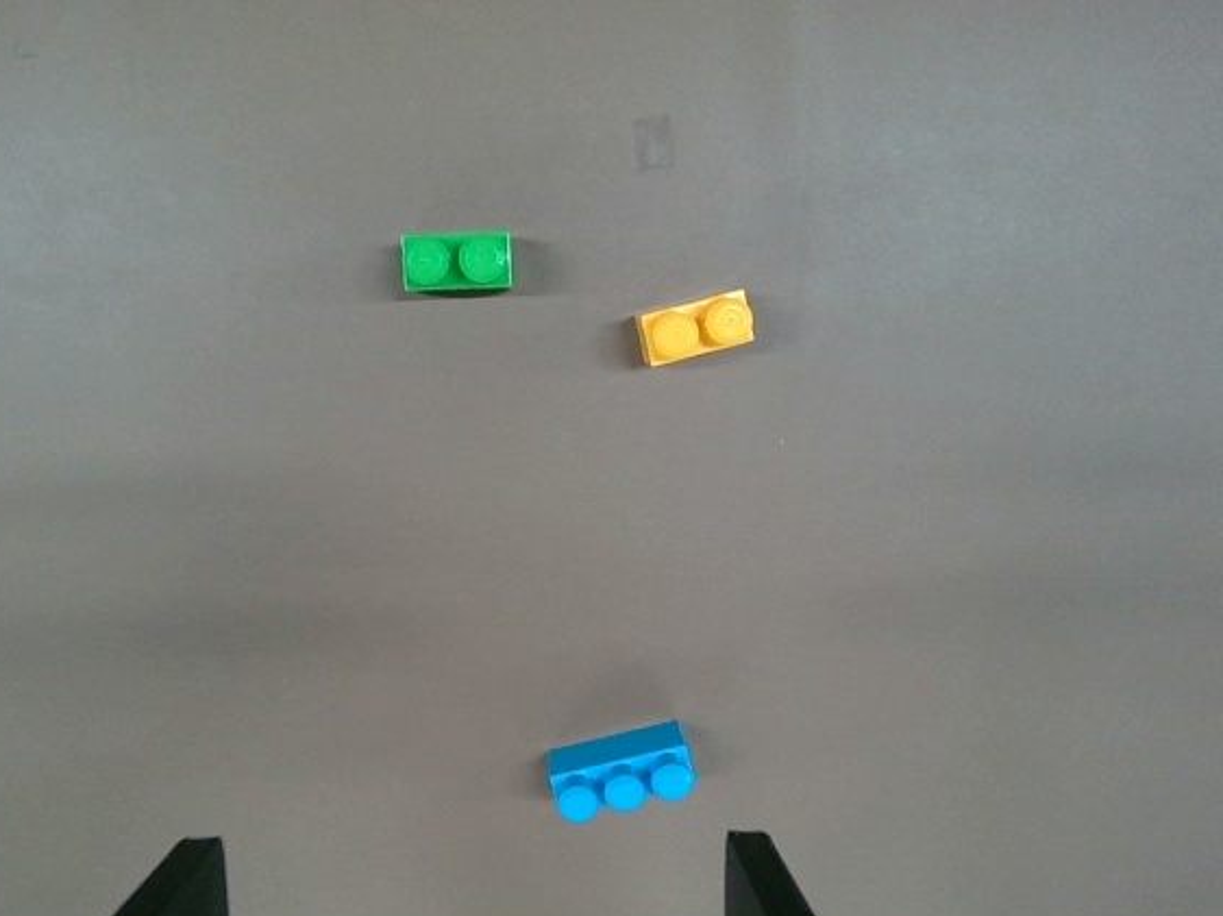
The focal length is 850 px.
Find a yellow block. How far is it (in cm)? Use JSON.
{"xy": [697, 327], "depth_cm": 48.2}
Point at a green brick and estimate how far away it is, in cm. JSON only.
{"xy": [436, 262], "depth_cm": 46.9}
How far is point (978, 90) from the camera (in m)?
0.494
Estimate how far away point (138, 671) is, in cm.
57.9
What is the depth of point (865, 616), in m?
0.573
